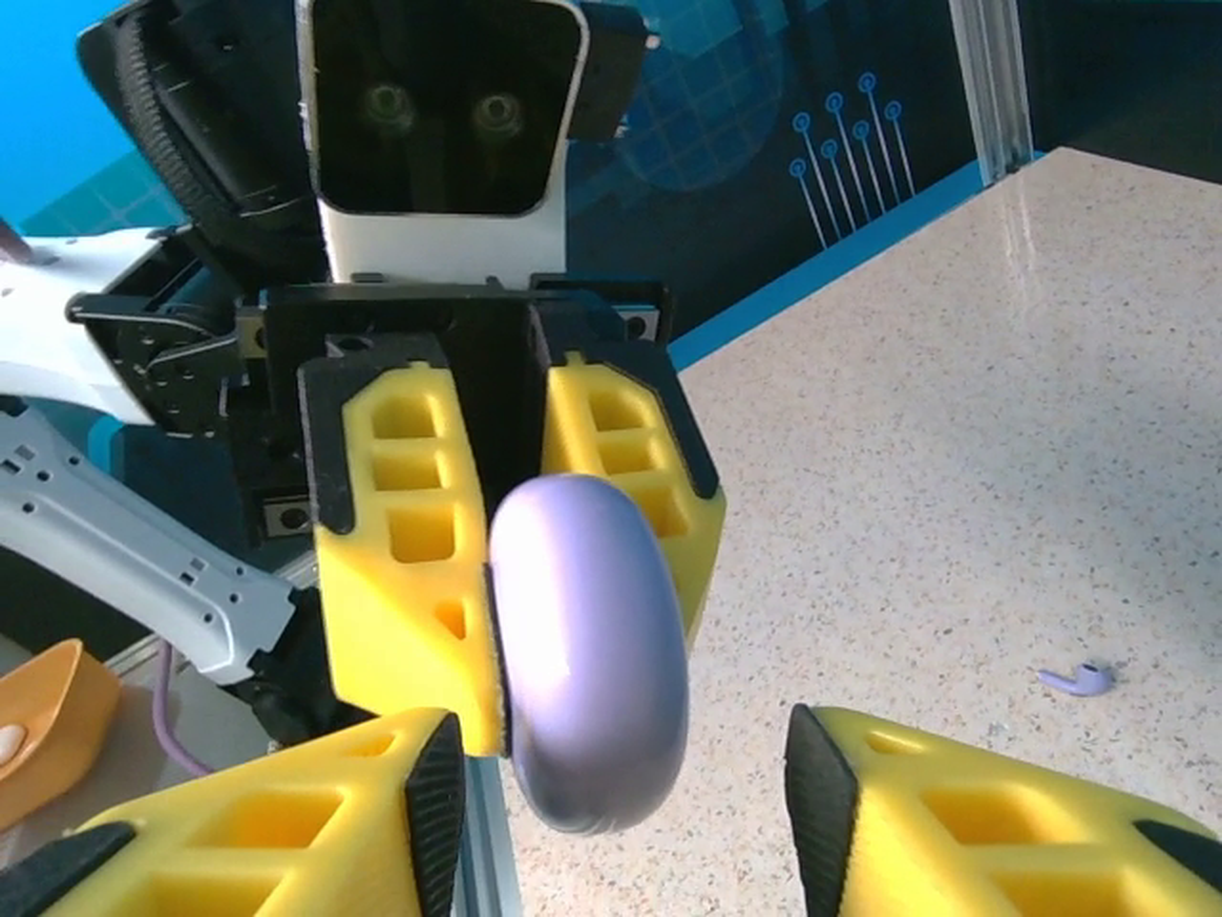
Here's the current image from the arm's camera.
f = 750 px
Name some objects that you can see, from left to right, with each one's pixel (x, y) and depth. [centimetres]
1. orange plastic container: [65, 700]; 70.9 cm
2. purple earbud: [1091, 679]; 37.2 cm

